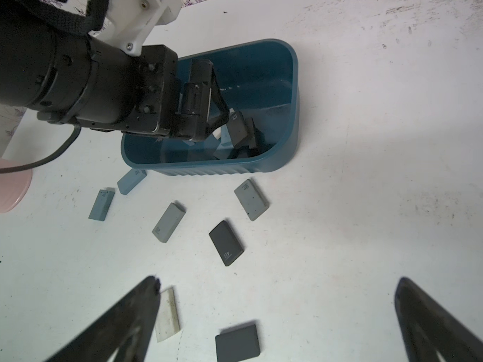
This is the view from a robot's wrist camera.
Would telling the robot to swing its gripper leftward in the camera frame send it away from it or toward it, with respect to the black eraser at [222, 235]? Toward it.
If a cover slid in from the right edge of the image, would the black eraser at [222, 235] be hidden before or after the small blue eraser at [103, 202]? Before.
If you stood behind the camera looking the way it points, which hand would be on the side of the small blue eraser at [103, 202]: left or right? Left.
